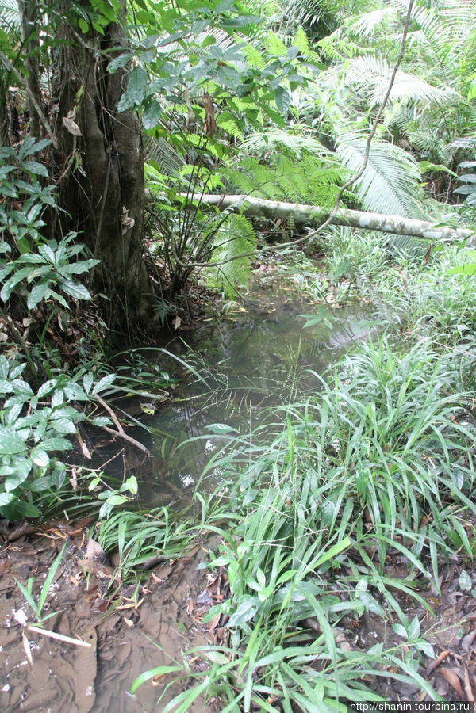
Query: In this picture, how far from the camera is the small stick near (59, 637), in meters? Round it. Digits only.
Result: 1.3
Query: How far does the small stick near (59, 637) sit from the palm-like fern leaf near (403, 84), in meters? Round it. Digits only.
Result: 4.5
